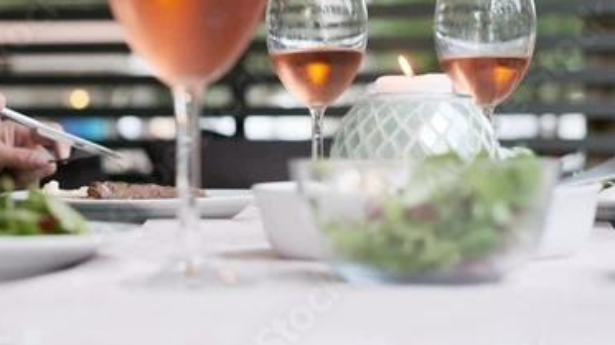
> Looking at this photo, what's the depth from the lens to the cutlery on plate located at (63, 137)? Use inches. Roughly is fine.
The camera is 70 in from the cutlery on plate located at (63, 137).
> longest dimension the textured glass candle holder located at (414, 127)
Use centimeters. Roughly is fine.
13 cm, roughly.
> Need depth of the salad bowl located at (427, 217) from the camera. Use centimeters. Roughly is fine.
Estimated at 125 cm.
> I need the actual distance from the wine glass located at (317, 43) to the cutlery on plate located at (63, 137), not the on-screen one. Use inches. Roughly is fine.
Close to 11 in.
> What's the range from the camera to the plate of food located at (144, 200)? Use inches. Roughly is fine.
The plate of food located at (144, 200) sits about 69 in away.
